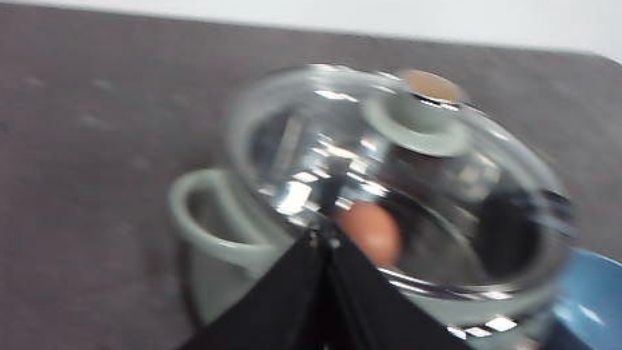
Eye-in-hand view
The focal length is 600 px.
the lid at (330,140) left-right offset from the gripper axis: Right 0.005 metres.
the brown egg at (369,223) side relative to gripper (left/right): Right.
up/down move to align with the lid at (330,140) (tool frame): Down 0.110 metres.
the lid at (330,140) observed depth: 0.477 metres.
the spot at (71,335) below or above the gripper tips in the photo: Below.
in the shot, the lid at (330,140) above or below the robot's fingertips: Above.
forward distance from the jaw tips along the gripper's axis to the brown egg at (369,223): 0.241 metres.
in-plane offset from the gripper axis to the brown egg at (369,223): Right 0.030 metres; down 0.135 metres.
